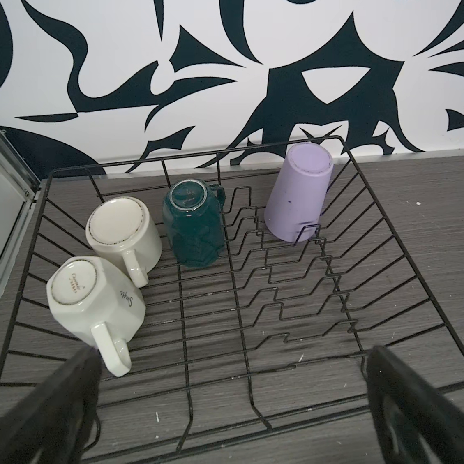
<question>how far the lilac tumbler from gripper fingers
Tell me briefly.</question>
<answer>The gap from the gripper tips to the lilac tumbler is around 12.0 inches.</answer>
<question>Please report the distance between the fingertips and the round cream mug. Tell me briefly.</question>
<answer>The round cream mug sits 10.9 inches from the gripper's fingertips.</answer>
